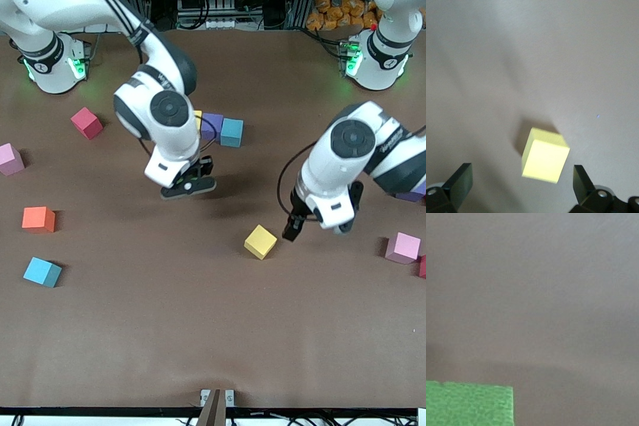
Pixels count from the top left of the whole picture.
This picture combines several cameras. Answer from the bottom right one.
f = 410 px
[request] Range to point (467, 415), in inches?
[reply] Estimated at 5.9 in.
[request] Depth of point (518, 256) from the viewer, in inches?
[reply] Point (518, 256) sits about 10.5 in away.
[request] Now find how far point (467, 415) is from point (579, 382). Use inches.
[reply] About 6.1 in.
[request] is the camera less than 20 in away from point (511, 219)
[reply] yes
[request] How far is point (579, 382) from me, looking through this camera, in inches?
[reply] It's about 11.6 in away.
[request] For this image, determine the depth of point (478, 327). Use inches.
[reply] Depth: 10.8 in.
